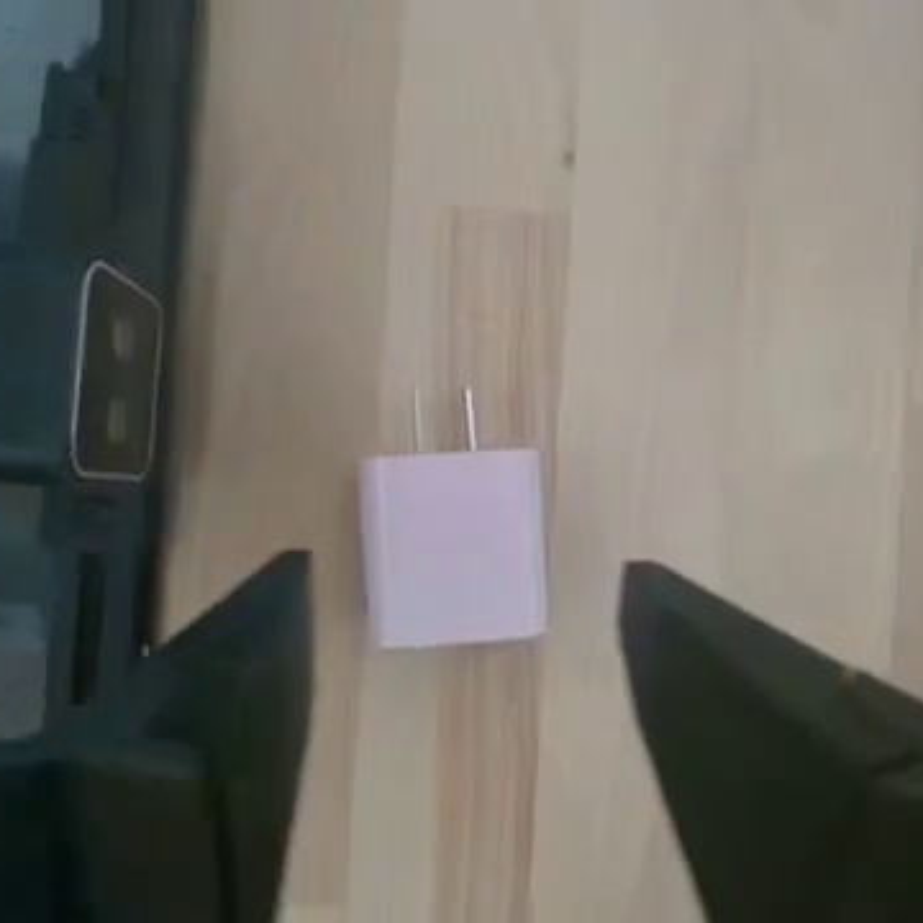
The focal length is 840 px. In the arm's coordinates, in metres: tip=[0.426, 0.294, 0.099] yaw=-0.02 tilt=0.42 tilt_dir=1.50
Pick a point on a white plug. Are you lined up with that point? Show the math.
White plug: at (455, 544)
Spot straight below the gripper: (459, 569)
Error right in the picture ≈ -0.001 m
Error up in the picture ≈ 0.006 m
Picture right, in the arm's axes = (cos(yaw), sin(yaw)) = (cos(-0.02), sin(-0.02)) = (1.000, -0.020)
Picture up, in the arm's axes = (-sin(yaw), cos(yaw)) = (0.020, 1.000)
Move = error right * picture right + error up * picture up = -0.001 * (1.000, -0.020) + 0.006 * (0.020, 1.000) = (-0.001, 0.006) m
Goal = tip + move = (0.426, 0.294) + (-0.001, 0.006) = (0.425, 0.300) m
Length of the move = sqrt((-0.001)^2 + 0.006^2) = 0.006 m
Lined up (within 0.02 m)? 0.006 < 0.02, so yes
